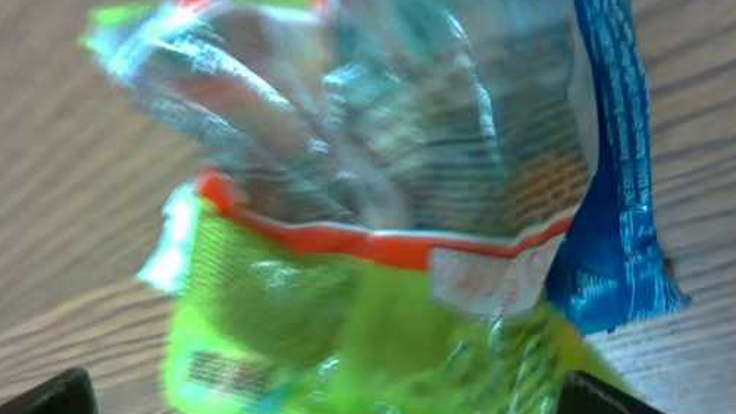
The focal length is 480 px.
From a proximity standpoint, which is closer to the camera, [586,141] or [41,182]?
[586,141]

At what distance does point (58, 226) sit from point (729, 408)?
0.28m

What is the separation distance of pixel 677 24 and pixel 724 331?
9.9 cm

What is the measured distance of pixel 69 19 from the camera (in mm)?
180

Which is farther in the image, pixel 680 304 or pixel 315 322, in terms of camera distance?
pixel 680 304

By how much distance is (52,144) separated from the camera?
0.20 metres

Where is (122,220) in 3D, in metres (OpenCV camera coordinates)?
(-0.110, 0.006, 0.205)

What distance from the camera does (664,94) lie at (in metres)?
0.15

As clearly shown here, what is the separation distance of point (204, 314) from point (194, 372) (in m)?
0.02

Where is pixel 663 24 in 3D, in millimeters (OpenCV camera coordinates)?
(82, -51, 142)

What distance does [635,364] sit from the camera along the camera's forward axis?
0.575ft

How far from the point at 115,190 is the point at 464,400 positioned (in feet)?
0.54

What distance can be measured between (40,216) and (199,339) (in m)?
0.13

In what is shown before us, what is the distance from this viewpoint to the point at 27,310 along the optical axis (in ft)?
0.78

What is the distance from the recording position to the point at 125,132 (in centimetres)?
19.0

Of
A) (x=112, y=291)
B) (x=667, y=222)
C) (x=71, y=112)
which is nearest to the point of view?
(x=667, y=222)

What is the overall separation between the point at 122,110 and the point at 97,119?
0.046 ft

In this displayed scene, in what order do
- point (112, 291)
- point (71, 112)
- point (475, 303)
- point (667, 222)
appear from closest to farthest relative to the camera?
1. point (475, 303)
2. point (667, 222)
3. point (71, 112)
4. point (112, 291)

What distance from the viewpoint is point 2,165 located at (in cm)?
21.0

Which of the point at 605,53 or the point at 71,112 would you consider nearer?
the point at 605,53

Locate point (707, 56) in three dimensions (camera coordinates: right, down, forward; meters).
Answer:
(0.094, -0.042, 0.142)

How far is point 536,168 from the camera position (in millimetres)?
140

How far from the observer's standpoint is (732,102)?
145 millimetres
